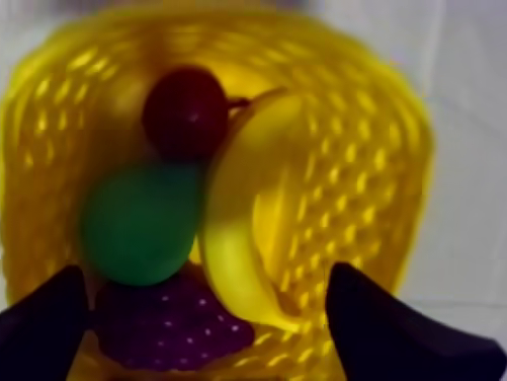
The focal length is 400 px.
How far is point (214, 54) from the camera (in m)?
0.189
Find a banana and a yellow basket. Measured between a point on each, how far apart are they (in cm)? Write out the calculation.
Banana: pixel (238, 278), depth ~ 22.0 cm
Yellow basket: pixel (71, 135), depth ~ 17.2 cm
Difference in the image plane ~ 10.9 cm
Depth difference = 22.0 - 17.2 = 4.8 cm
Total distance = sqrt(difference in the image plane**2 + depth difference**2) = sqrt(10.9**2 + 4.8**2) = 11.9 cm
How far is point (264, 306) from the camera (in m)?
0.232
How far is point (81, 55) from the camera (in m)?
0.122
